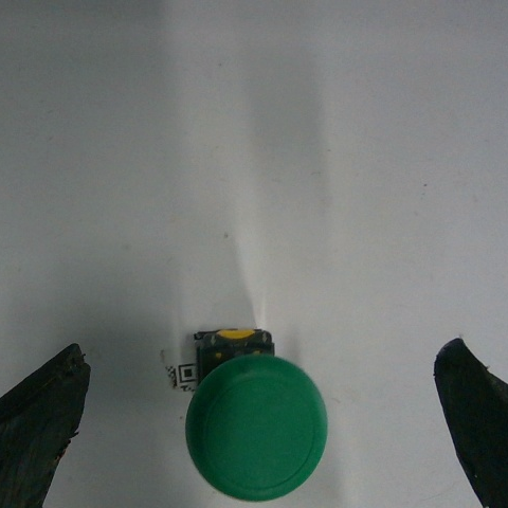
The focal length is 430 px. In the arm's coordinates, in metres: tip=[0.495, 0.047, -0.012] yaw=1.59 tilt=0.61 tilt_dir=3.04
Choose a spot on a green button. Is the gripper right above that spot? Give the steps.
Green button: at (257, 427)
Spot straight below the gripper: (254, 354)
Offset right in the picture ≈ 0.001 m
Offset up in the picture ≈ -0.018 m
Picture right, in the arm's axes = (cos(yaw), sin(yaw)) = (cos(1.59), sin(1.59)) = (-0.019, 1.000)
Picture up, in the arm's axes = (-sin(yaw), cos(yaw)) = (-1.000, -0.019)
Move = offset right * picture right + offset up * picture up = 0.001 * (-0.019, 1.000) + (-0.018) * (-1.000, -0.019) = (0.018, 0.001) m
Goal = tip + move = (0.495, 0.047) + (0.018, 0.001) = (0.513, 0.048) m
Length of the move = sqrt(0.018^2 + 0.001^2) = 0.018 m
Lined up (within 0.02 m)? 0.018 < 0.02, so yes
